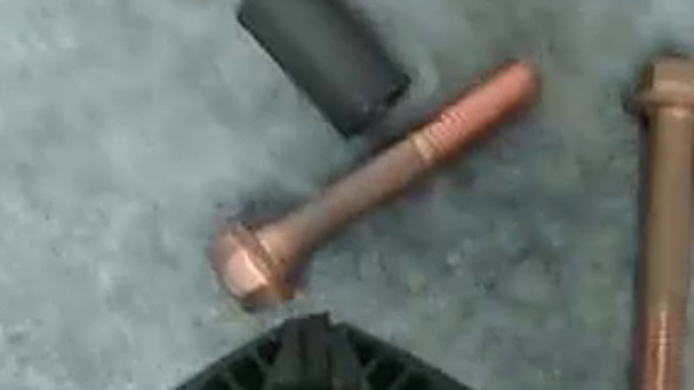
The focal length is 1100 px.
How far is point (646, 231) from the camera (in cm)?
21.7
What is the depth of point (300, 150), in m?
0.225
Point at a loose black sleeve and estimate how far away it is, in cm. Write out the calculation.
Position in the image: (322, 47)
Endpoints: (288, 75), (357, 13)
Span in pixels = √((357 − 288)² + (75 − 13)²) = 93 px
True span ≈ 1.8 cm
Depth = focal length × true span ÷ span in pixels = 1100 × 1.8 ÷ 93 = 21.3 cm
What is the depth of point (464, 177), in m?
0.225
